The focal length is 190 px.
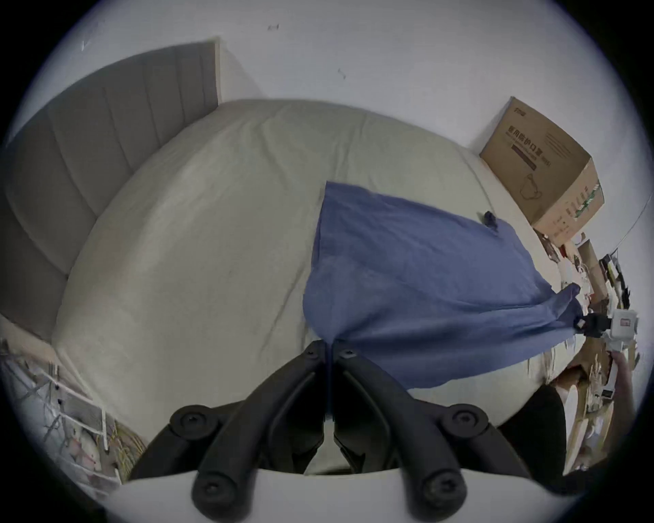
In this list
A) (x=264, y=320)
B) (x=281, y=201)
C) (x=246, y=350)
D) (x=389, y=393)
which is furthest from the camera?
(x=281, y=201)

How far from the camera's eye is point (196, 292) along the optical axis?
0.202 meters

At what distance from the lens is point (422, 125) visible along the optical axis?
0.778 m

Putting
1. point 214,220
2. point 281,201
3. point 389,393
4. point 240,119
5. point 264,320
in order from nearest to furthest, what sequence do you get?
point 389,393 < point 264,320 < point 214,220 < point 281,201 < point 240,119

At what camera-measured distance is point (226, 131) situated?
1.438ft

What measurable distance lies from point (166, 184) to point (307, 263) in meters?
0.356

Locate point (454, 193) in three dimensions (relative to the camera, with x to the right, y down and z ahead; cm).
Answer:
(34.8, -18.9, 43.4)

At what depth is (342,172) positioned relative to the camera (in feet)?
1.228

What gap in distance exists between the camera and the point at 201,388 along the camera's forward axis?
0.149 meters

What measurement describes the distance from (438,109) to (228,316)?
119.3cm

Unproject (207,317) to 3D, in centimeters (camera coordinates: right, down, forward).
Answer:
(-13.8, 6.4, 19.1)

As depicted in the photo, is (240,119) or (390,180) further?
(240,119)

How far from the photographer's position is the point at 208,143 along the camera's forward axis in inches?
15.47

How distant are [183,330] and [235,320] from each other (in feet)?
0.224

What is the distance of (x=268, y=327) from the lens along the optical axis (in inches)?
7.84

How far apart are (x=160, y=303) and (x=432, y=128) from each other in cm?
125.3

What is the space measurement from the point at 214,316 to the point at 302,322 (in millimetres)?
104

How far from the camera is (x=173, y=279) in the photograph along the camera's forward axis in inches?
8.01

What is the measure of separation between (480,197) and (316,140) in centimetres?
53.1

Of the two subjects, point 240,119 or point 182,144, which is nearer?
point 182,144

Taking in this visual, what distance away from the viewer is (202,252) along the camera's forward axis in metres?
0.231

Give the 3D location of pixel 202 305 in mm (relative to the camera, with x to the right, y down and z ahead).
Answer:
(-148, 52, 196)
